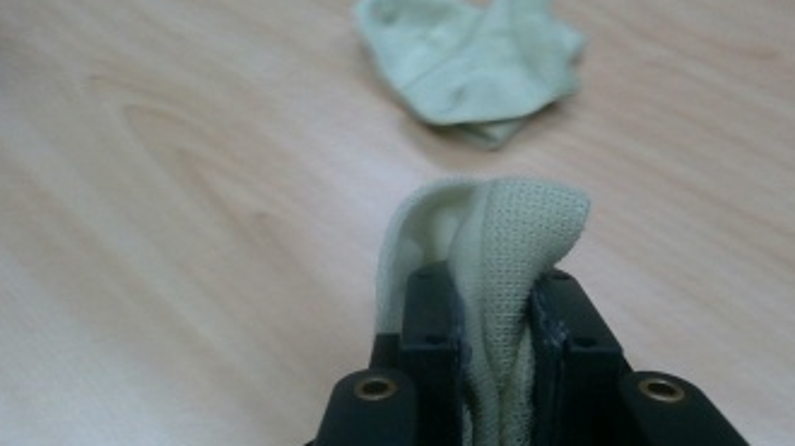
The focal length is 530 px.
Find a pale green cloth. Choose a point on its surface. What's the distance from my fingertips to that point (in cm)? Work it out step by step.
Where the fingertips would meet: at (476, 314), depth ≈ 11.2 cm
Pale green cloth: at (473, 61), depth ≈ 23.2 cm
Ahead = object depth - fingertip depth = 23.2 - 11.2 = 12.0 cm
Right of the fingertips ≈ 0.8 cm
Down from the fingertips ≈ -10.5 cm
Distance = √(ahead² + right² + down²) = √(12.0² + 0.8² + (-10.5)²) = 16.0 cm
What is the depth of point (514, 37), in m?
0.230
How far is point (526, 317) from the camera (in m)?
0.093
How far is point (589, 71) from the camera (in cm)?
24.4
